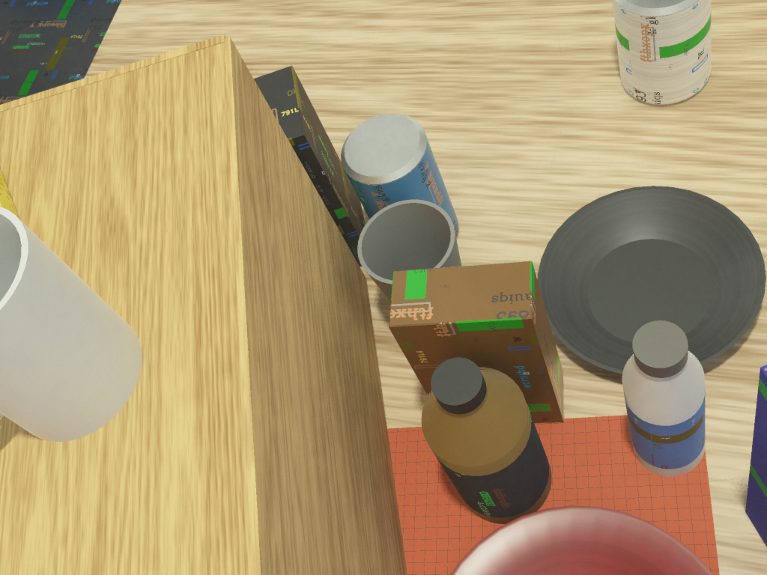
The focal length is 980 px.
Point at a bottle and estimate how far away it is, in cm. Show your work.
Location: (486, 440)
Edge pixels: (436, 457), (532, 419)
Span in pixels = sqrt((532 - 436)**2 + (457 - 419)**2) = 103 px
Actual span ~ 6.2 cm
Distance = focal length * actual span / span in pixels = 980 * 6.2 / 103 = 59.0 cm
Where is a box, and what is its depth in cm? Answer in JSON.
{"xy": [480, 327], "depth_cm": 59.0}
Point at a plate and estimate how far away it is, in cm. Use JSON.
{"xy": [651, 274], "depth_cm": 74.4}
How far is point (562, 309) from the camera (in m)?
0.736
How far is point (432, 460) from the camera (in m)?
0.719
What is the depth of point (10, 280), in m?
0.466
